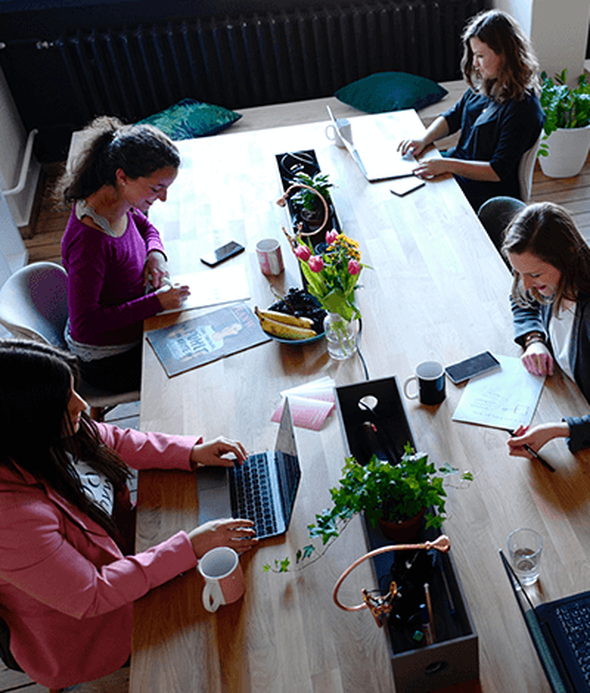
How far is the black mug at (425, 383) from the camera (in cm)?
174.4
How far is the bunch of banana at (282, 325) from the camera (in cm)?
202.9
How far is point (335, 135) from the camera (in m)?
3.092
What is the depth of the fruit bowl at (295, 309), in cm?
204.7
